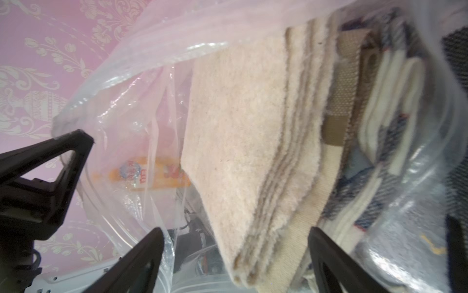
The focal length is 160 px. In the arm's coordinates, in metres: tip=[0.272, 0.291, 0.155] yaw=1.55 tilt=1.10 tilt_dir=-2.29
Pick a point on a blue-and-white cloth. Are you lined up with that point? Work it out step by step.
Blue-and-white cloth: pixel (380, 177)
Spot straight below the gripper: (319, 215)
Offset right in the image ≈ 0.031 m
Offset up in the image ≈ 0.031 m
Image right, in the arm's axes = (cos(yaw), sin(yaw)) = (cos(1.55), sin(1.55)) = (0.021, 1.000)
Image up, in the arm's axes = (-sin(yaw), cos(yaw)) = (-1.000, 0.021)
Move = offset right · image right + offset up · image up = 0.031 · (0.021, 1.000) + 0.031 · (-1.000, 0.021) = (-0.030, 0.032) m
Target = tip + move = (0.272, 0.291) + (-0.030, 0.032) = (0.242, 0.323) m
Distance to move = √((-0.030)² + 0.032²) = 0.044 m
Lined up (within 0.02 m)? 0.044 ≥ 0.02, so no
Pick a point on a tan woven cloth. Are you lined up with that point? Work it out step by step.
Tan woven cloth: pixel (346, 84)
Spot straight below the gripper: (319, 215)
Offset right in the image ≈ 0.034 m
Offset up in the image ≈ 0.096 m
Image right, in the arm's axes = (cos(yaw), sin(yaw)) = (cos(1.55), sin(1.55)) = (0.021, 1.000)
Image up, in the arm's axes = (-sin(yaw), cos(yaw)) = (-1.000, 0.021)
Move = offset right · image right + offset up · image up = 0.034 · (0.021, 1.000) + 0.096 · (-1.000, 0.021) = (-0.095, 0.036) m
Target = tip + move = (0.272, 0.291) + (-0.095, 0.036) = (0.177, 0.327) m
Distance to move = √((-0.095)² + 0.036²) = 0.102 m
Lined up (within 0.02 m)? 0.102 ≥ 0.02, so no
